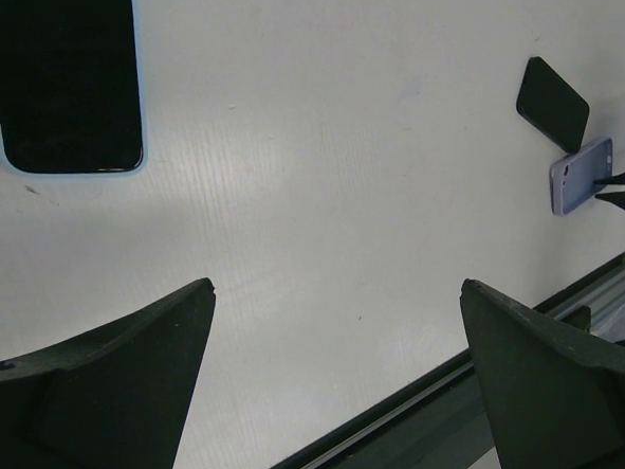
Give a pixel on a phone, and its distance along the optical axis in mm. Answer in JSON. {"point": [69, 75], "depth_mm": 231}
